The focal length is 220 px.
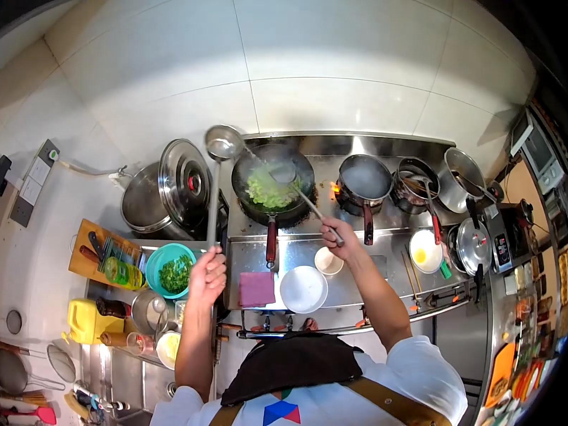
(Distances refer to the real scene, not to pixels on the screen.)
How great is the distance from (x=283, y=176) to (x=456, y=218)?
3.160ft

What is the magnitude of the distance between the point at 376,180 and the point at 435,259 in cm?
44.6

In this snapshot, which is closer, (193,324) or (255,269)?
(193,324)

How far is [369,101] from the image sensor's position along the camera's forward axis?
2.394 ft

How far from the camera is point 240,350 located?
137.0cm

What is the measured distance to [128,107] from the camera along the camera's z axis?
2.518 feet

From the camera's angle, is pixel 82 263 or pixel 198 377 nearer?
pixel 198 377

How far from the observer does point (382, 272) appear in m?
0.823

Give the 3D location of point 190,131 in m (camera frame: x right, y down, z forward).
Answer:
(-0.439, -0.394, 0.921)

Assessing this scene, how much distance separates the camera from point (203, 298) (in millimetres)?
415

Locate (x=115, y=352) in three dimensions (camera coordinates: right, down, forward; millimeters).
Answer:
(-801, 704, 663)

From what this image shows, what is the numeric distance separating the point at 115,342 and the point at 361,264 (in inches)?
38.36

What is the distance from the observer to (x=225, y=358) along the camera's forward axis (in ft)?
4.492

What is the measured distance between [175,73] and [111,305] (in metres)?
0.975

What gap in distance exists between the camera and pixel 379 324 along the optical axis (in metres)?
0.419

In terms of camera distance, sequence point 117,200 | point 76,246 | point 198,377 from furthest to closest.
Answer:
point 117,200
point 76,246
point 198,377

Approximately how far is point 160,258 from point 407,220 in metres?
1.113

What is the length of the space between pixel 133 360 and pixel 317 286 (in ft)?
3.551

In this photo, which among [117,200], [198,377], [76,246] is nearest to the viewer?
[198,377]

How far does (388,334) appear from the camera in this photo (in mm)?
403

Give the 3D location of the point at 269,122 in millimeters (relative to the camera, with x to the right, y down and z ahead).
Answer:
(-57, -400, 905)

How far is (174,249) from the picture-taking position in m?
0.791

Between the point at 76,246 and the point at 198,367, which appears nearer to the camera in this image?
the point at 198,367
